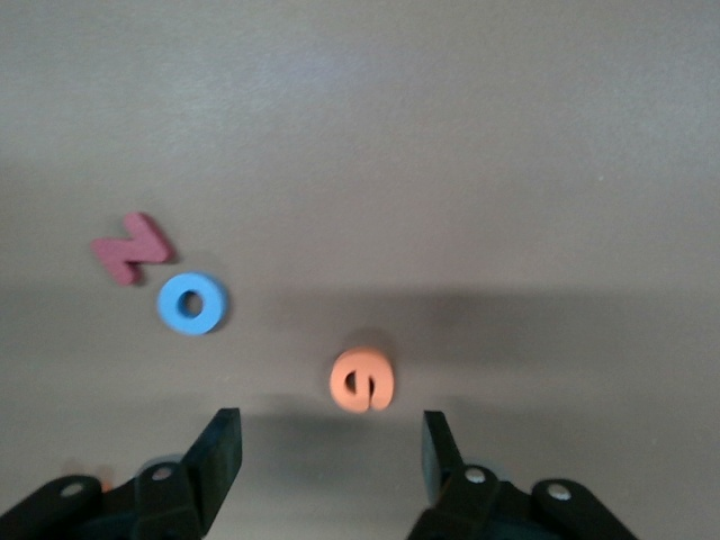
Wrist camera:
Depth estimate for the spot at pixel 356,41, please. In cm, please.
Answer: 16.6 cm.
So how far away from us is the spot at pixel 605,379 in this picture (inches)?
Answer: 7.3 in.
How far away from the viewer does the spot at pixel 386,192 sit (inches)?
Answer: 6.9 in.
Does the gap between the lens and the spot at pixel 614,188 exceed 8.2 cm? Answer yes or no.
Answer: Yes.
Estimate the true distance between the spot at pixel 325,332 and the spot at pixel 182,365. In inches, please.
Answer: 2.5 in.
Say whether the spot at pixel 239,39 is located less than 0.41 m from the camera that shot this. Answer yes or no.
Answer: Yes.
